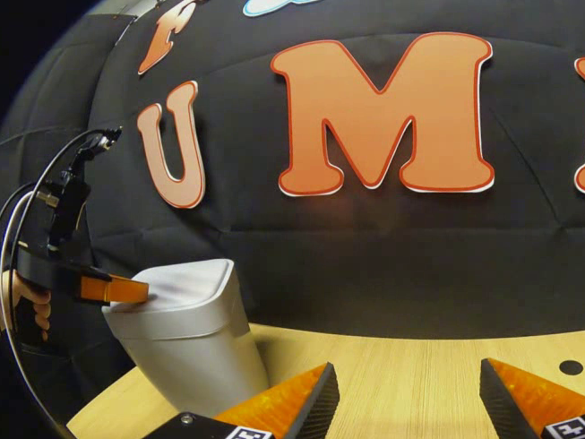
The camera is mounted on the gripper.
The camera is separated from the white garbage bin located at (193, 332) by three hundred twenty-nine millimetres.
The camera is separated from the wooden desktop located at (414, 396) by three hundred forty-nine millimetres.
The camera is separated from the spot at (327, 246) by five hundred thirteen millimetres.
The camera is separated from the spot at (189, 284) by three hundred ninety-seven millimetres.
